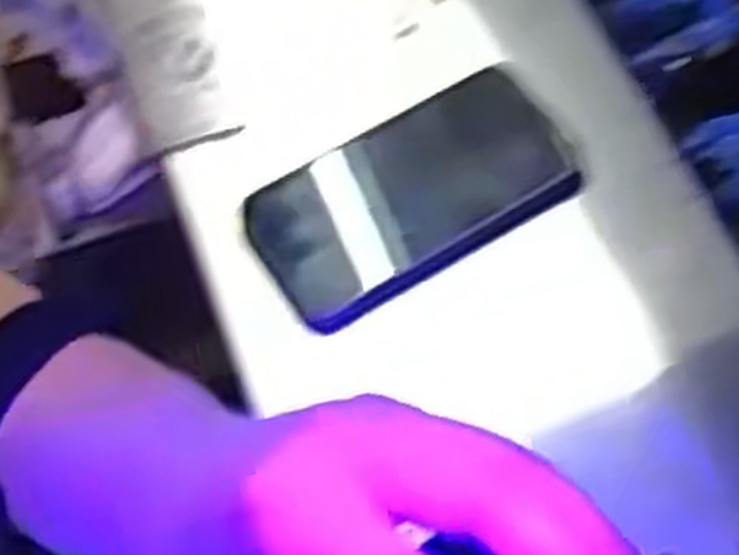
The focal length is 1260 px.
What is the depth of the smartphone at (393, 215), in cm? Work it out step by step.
Edges: (268, 275), (549, 114)
Actual size across the view ≈ 16.0 cm
Size in the image = √((549 - 268)² + (275 - 114)²) = 324 px
Depth = focal length × actual size / size in the image = 1260 × 16.0 / 324 = 62.2 cm
